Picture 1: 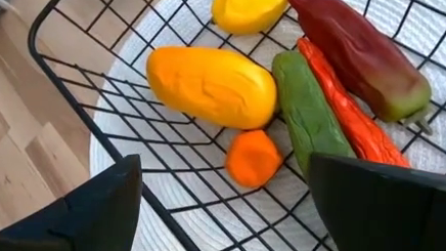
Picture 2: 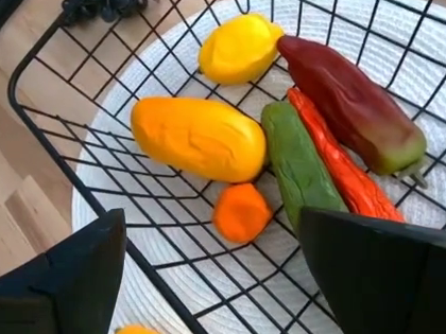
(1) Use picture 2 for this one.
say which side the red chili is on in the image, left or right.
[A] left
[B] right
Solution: [B]
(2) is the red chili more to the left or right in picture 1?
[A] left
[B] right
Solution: [B]
